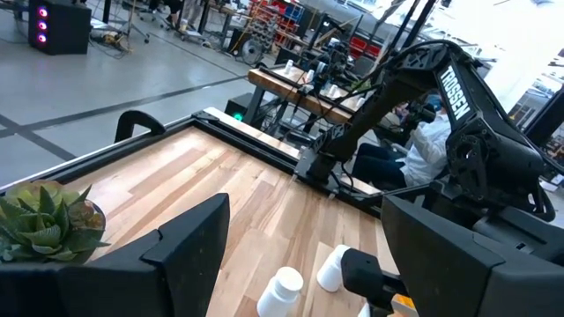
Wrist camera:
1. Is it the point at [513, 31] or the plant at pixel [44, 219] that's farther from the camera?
The point at [513, 31] is farther.
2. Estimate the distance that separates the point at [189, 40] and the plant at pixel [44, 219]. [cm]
560.2 cm or so.
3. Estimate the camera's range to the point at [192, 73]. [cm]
It's 397.8 cm away.
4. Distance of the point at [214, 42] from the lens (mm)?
Approximately 5200 mm.
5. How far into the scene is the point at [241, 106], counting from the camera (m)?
2.343 m or so.
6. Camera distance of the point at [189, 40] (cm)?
It's roughly 517.2 cm from the lens.
